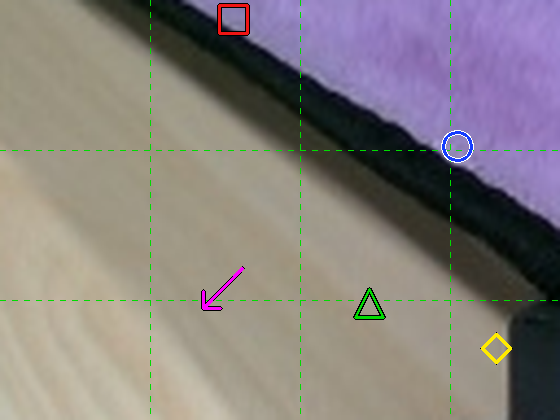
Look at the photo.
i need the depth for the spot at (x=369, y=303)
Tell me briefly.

The depth at the spot at (x=369, y=303) is 6.7 inches.

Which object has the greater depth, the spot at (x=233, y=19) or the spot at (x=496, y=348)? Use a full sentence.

Of the spot at (x=233, y=19) and the spot at (x=496, y=348), the one sitting further away is the spot at (x=233, y=19).

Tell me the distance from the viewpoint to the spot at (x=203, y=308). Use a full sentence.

The range from the camera to the spot at (x=203, y=308) is 7.2 inches.

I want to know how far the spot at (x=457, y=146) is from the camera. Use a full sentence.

The camera sees the spot at (x=457, y=146) at a depth of 7.1 inches.

